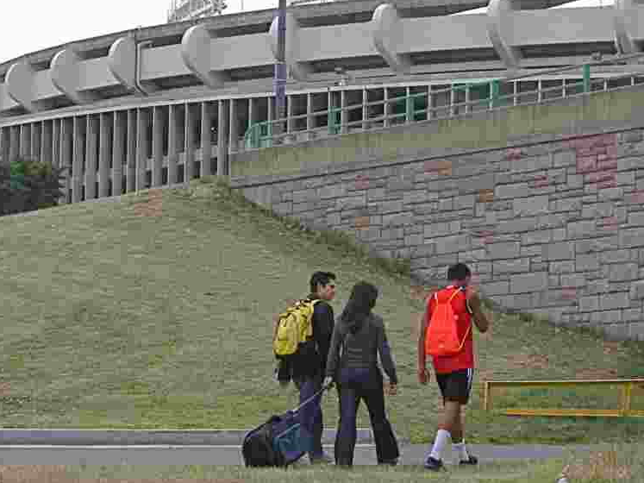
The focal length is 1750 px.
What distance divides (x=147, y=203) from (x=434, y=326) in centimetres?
2022

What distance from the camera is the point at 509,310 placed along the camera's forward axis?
90.6ft

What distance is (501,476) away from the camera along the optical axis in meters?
12.4

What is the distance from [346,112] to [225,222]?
4.04m

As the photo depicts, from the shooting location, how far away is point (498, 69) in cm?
6570

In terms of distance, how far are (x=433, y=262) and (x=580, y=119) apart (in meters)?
3.71

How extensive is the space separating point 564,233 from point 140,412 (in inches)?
362

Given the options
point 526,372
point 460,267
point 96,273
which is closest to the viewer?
point 460,267

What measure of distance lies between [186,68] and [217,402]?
172ft

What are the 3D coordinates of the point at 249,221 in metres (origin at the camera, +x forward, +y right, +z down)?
(31.95, -1.32, -0.37)

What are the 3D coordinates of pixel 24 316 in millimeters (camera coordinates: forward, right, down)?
(24871, -4237, 1062)

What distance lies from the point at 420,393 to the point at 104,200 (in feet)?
47.8

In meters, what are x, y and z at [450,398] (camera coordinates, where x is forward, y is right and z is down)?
(13.46, 0.99, 1.20)

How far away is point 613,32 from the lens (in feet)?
206

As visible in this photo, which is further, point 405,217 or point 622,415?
point 405,217

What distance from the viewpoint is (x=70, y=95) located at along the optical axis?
7860cm

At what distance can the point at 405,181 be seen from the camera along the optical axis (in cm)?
2982

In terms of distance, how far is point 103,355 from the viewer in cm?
2314

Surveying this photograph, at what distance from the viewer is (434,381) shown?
75.5 ft

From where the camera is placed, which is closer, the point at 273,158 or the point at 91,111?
the point at 273,158

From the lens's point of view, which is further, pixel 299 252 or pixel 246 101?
pixel 246 101

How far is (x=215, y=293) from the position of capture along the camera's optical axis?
27228 mm

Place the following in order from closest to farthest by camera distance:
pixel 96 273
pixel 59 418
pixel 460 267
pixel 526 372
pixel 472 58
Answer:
pixel 460 267, pixel 59 418, pixel 526 372, pixel 96 273, pixel 472 58
